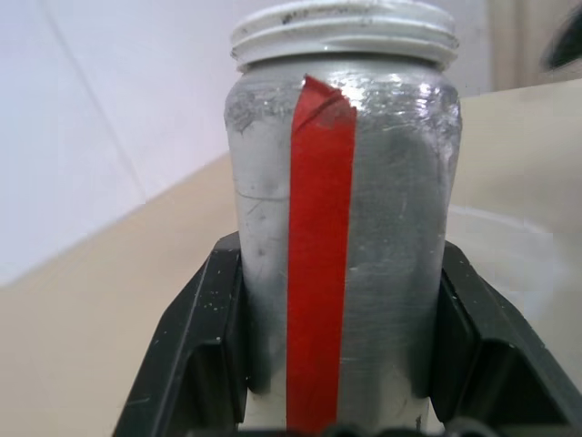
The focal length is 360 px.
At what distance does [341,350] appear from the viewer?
0.200 ft

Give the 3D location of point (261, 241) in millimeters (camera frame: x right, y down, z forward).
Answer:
(-5, 4, 63)

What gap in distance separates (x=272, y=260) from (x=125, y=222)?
0.563 metres

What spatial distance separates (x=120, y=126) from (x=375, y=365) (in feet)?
2.068

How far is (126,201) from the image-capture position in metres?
0.597

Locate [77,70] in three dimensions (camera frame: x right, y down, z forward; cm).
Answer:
(-32.6, -22.7, 53.5)

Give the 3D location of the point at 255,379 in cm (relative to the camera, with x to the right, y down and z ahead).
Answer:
(-0.7, 3.2, 7.2)

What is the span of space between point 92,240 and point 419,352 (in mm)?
569

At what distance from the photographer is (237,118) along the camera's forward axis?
62 millimetres

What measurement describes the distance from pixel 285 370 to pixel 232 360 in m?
0.013

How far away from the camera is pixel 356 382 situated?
0.063 metres

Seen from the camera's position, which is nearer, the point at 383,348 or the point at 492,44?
the point at 383,348

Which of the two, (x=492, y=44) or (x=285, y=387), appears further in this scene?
(x=492, y=44)

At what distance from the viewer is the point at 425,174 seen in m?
0.058

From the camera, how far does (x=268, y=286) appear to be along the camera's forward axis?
0.211 feet

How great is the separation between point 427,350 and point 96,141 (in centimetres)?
61.2

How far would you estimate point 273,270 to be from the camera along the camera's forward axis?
63mm

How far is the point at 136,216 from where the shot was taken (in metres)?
0.571

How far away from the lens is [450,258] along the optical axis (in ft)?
0.241
